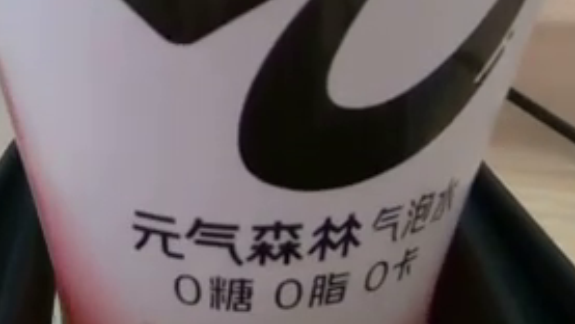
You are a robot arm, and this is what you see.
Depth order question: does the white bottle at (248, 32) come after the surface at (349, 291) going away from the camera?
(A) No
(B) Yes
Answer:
(A)
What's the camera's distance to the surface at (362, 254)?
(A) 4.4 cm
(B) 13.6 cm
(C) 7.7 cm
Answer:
(C)
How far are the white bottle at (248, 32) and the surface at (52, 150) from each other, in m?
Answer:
0.026 m.
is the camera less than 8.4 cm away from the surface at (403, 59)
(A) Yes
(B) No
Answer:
(A)
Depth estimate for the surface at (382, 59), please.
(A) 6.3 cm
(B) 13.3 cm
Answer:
(A)
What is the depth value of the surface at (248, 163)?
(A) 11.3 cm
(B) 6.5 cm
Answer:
(B)
